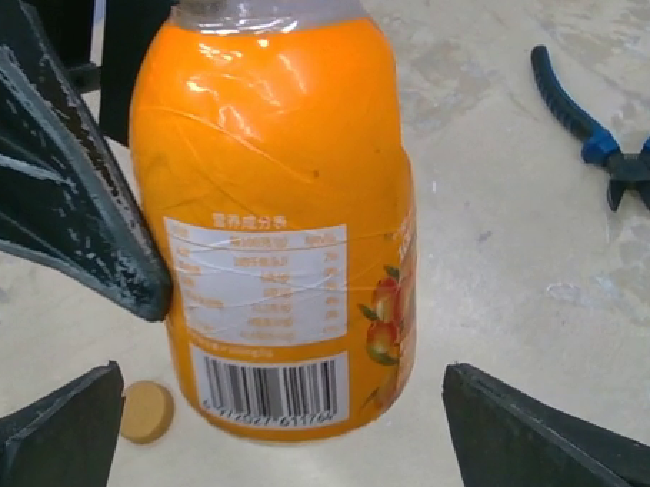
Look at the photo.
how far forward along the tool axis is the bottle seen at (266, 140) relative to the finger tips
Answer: about 0.7 centimeters
